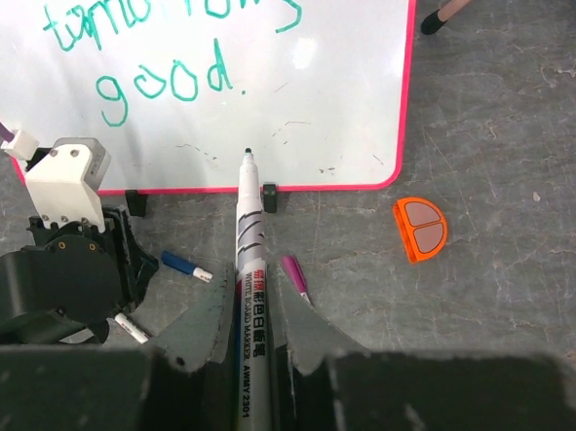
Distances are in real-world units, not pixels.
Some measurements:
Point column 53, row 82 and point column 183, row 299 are 256 mm apart.
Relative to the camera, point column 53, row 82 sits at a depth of 399 mm.
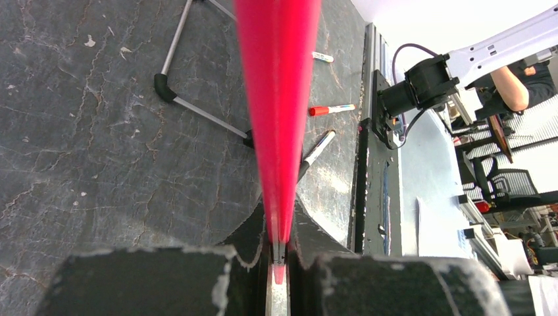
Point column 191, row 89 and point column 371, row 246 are 328 mm apart.
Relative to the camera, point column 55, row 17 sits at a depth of 205 mm.
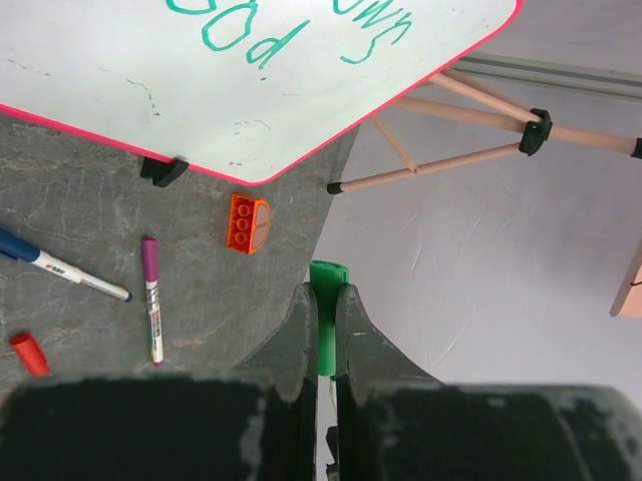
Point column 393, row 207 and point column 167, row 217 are 440 mm apart.
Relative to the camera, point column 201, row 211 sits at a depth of 442 mm.
